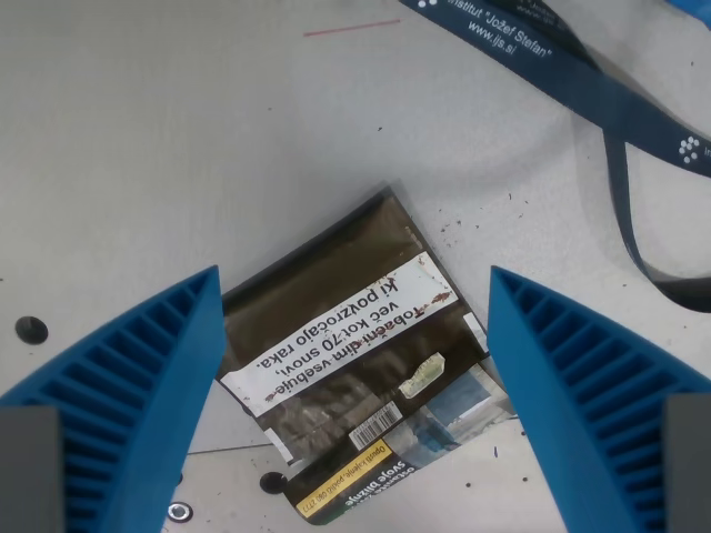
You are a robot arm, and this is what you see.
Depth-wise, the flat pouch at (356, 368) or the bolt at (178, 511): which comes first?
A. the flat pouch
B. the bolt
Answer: A
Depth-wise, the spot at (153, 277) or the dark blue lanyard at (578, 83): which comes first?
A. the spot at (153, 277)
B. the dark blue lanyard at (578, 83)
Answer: B
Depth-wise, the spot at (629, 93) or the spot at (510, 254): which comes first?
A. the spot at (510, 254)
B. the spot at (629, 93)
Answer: B
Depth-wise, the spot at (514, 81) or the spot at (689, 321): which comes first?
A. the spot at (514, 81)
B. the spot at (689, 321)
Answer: A
